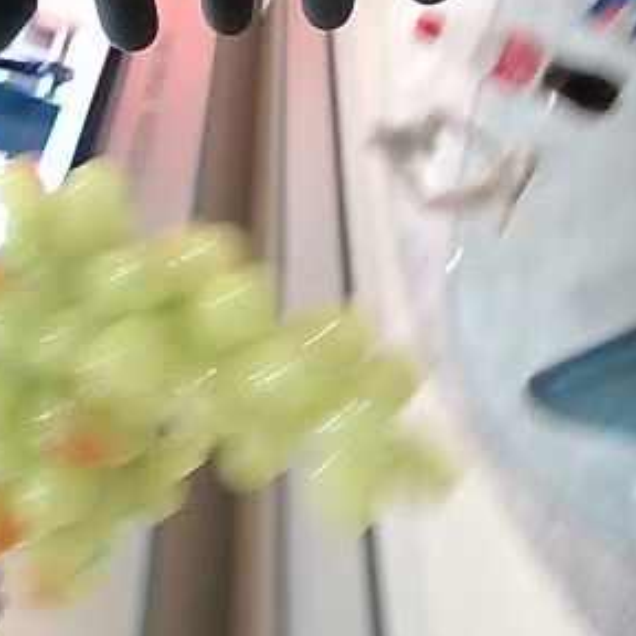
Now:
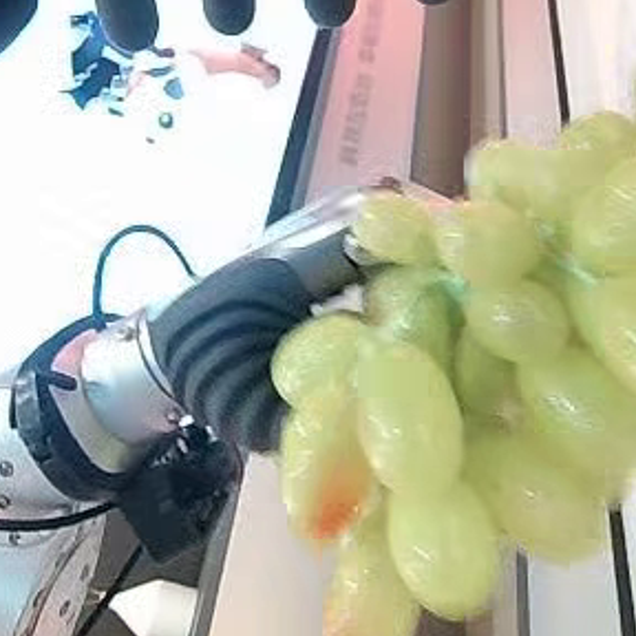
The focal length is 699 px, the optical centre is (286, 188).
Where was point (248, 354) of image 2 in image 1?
out of view
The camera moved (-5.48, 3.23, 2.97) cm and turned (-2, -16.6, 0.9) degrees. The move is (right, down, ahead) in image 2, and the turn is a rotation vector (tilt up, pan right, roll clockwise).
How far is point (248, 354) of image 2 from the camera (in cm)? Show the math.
In image 1: out of view, so can't triangulate
Depth: about 19.2 cm
